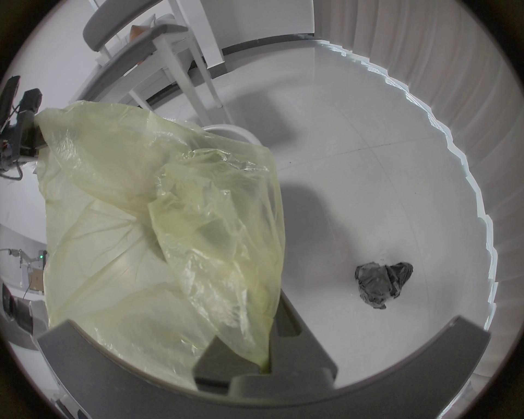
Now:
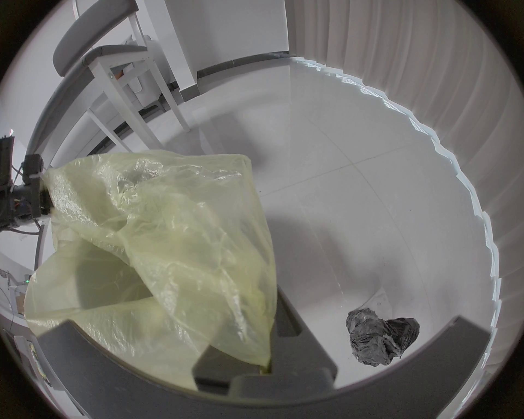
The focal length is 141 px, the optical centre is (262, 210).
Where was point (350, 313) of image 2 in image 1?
[357, 267]
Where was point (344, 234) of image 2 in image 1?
[357, 203]
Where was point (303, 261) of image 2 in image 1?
[323, 220]
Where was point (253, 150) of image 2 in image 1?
[283, 127]
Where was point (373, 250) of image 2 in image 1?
[379, 219]
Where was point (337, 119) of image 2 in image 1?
[358, 106]
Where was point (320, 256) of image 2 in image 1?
[336, 218]
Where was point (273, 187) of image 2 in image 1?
[301, 160]
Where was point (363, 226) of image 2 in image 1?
[372, 198]
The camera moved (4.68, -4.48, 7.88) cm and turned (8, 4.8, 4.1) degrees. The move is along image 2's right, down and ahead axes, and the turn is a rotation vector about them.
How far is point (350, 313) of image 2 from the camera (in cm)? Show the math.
Same point in image 1: (357, 267)
Lens distortion: too large to triangulate
Depth by eye ≈ 22.9 cm
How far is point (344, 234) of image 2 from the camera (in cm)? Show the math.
Same point in image 1: (357, 203)
Lens distortion: too large to triangulate
Depth by eye ≈ 30.5 cm
